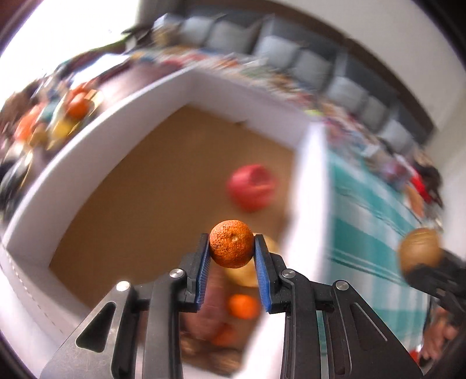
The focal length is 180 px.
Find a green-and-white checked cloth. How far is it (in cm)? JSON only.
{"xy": [371, 220], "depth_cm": 36.0}
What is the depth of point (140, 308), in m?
0.064
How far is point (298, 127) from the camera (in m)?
0.349
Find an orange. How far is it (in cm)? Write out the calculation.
Location: (232, 240)
Opposite edges: (231, 220), (231, 268)
Apparent size = 268 − 220 = 48 px
Physical size ≈ 3.1 cm
Distance = focal length × physical size / apparent size = 180 × 3.1 / 48 = 11.6 cm
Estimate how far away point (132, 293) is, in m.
0.065
